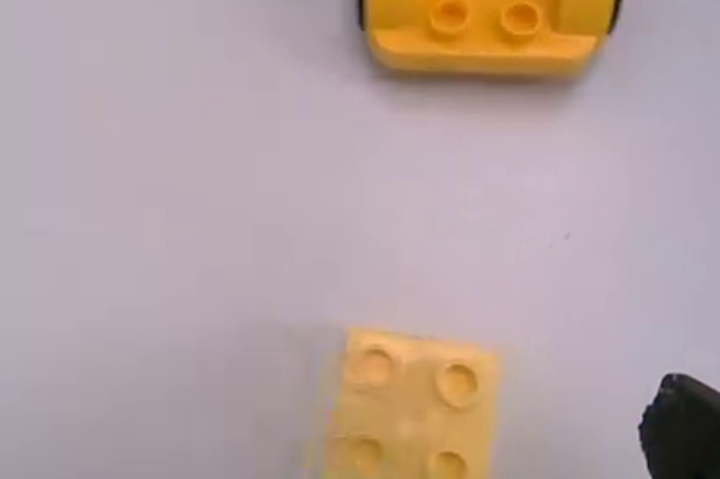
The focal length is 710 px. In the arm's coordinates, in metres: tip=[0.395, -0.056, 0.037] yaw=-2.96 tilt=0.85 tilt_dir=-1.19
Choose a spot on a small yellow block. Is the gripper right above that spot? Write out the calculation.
Small yellow block: at (409, 440)
Where the gripper would land: (358, 417)
Error right in the image ≈ 0.009 m
Error up in the image ≈ -0.004 m
Image right, in the arm's axes = (cos(yaw), sin(yaw)) = (cos(-2.96), sin(-2.96)) = (-0.984, -0.181)
Image up, in the arm's axes = (-sin(yaw), cos(yaw)) = (0.181, -0.984)
Move = error right × image right + error up × image up = 0.009 × (-0.984, -0.181) + (-0.004) × (0.181, -0.984) = (-0.010, 0.002) m
Goal = tip + move = (0.395, -0.056) + (-0.010, 0.002) = (0.385, -0.054) m
Distance to move = √((-0.010)² + 0.002²) = 0.010 m
Lined up (within 0.02 m)? 0.010 < 0.02, so yes
